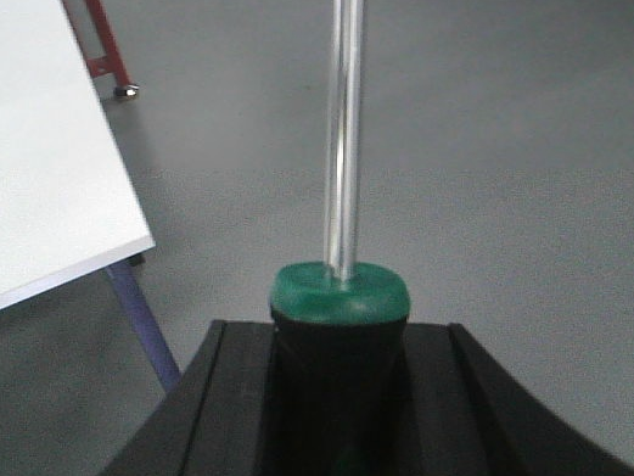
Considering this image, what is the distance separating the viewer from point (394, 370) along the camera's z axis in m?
0.10

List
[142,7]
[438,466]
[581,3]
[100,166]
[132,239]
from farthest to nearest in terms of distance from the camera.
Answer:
1. [142,7]
2. [581,3]
3. [100,166]
4. [132,239]
5. [438,466]

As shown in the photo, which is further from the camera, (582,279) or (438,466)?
(582,279)

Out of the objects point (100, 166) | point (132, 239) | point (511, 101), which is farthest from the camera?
point (511, 101)

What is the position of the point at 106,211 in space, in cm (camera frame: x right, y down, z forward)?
(-22.4, -2.9, 65.3)

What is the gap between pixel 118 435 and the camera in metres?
1.29

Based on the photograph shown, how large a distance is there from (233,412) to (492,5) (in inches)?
90.41

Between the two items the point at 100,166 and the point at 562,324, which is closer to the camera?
the point at 100,166

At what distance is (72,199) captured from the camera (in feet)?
2.19

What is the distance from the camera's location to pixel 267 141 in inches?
69.99

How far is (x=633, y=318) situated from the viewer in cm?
131.4

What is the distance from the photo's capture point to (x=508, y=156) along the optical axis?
5.417 feet

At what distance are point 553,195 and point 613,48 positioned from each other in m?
0.70

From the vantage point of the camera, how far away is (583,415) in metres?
1.20

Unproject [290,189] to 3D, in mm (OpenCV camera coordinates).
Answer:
(-74, -134, 1653)

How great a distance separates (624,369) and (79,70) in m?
1.16

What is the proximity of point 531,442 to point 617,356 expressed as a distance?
1352 millimetres

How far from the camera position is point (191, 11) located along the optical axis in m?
2.23

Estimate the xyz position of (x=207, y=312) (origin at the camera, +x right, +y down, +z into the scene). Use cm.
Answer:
(-25.6, 17.3, 143.5)

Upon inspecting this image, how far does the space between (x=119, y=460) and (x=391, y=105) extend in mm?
1823

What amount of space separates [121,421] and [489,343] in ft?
2.63

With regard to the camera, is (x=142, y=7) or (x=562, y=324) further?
(x=142, y=7)

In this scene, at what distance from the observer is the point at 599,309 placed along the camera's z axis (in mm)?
1335
